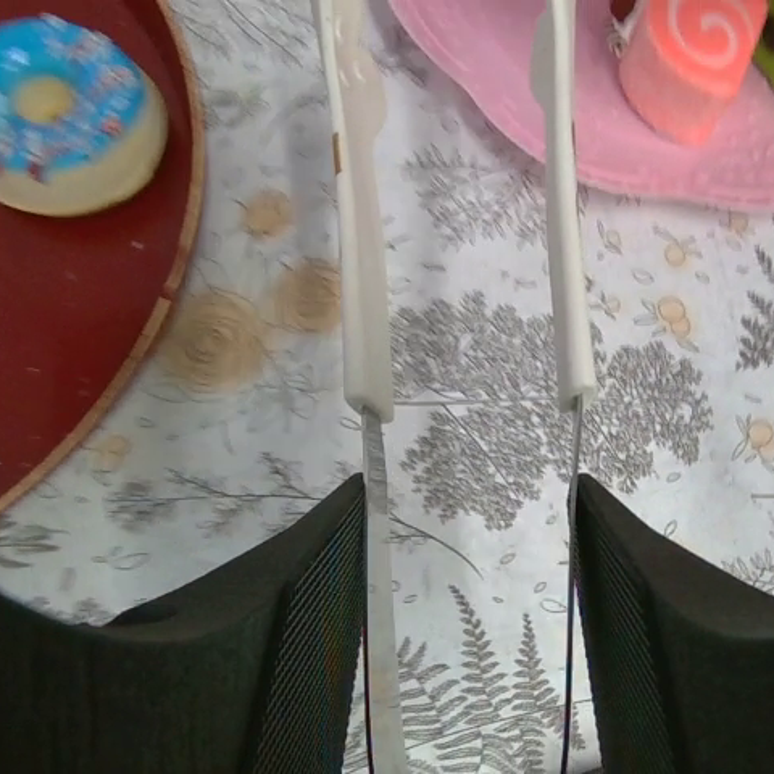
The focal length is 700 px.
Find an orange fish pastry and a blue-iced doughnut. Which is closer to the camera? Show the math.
Orange fish pastry: pixel (694, 41), depth ~ 26.4 cm
Blue-iced doughnut: pixel (62, 162), depth ~ 22.9 cm
Compare the depths: 22.9 < 26.4
Closer: blue-iced doughnut
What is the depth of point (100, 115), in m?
0.233
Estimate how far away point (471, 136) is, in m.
0.287
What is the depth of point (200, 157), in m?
0.246
